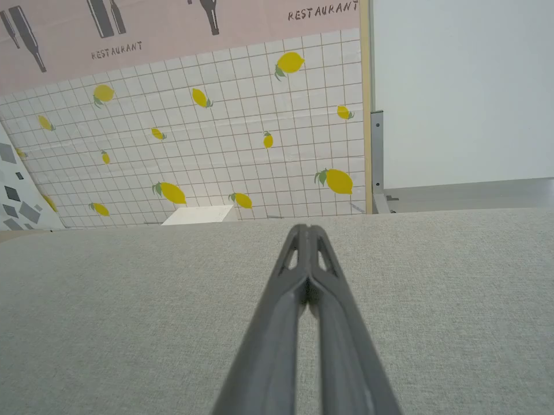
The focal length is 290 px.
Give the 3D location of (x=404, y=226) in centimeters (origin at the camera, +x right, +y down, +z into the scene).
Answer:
(16.4, 2.4, 35.7)

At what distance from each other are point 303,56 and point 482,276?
2.221 ft

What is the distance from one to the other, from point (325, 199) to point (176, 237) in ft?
1.895

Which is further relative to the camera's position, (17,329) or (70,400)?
(17,329)

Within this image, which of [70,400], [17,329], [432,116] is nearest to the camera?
[70,400]

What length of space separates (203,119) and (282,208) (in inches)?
14.73

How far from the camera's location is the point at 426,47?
0.801 m

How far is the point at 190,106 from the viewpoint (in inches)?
33.96

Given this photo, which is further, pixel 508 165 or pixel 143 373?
pixel 508 165

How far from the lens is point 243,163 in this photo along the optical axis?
3.008 ft

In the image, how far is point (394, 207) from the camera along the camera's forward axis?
3.347 ft

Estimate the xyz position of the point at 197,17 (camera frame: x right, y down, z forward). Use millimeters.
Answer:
(-205, -492, 743)

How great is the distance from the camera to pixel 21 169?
1.115 metres

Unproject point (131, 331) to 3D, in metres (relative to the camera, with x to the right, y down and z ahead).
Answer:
(-0.134, 0.115, 0.273)

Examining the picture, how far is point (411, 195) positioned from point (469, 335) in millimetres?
913

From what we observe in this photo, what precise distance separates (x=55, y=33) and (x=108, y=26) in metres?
0.179

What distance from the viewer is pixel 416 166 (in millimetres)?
979

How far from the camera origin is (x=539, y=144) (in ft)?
2.801

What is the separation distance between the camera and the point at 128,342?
26.3 cm

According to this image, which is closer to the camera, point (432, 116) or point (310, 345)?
point (310, 345)

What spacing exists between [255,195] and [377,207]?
404 millimetres

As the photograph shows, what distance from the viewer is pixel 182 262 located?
1.187 ft

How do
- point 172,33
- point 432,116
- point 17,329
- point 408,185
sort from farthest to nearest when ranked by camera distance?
1. point 408,185
2. point 432,116
3. point 172,33
4. point 17,329
